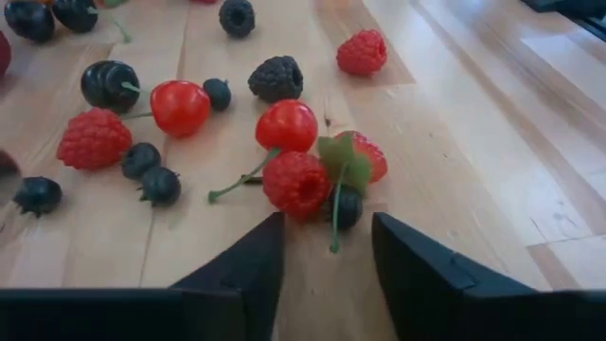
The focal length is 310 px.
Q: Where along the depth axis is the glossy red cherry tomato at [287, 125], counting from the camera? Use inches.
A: about 4.8 in
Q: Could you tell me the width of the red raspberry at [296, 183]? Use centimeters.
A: about 2.5 cm
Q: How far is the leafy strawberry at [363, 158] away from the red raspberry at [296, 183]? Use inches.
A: about 1.0 in
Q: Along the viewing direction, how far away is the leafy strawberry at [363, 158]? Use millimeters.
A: about 108 mm
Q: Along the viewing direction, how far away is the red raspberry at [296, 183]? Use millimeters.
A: about 104 mm
